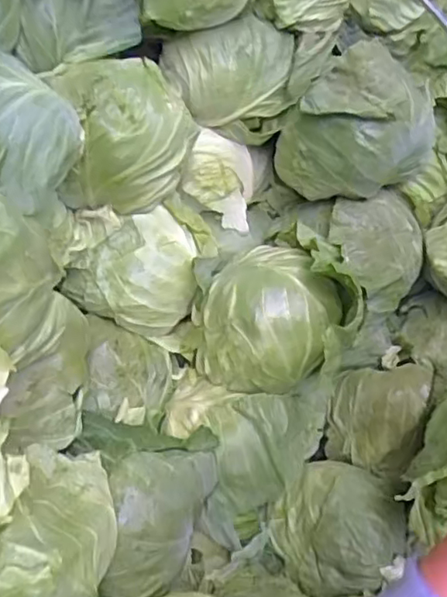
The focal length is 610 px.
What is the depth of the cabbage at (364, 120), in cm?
73.2
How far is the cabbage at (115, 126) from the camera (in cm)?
66.6
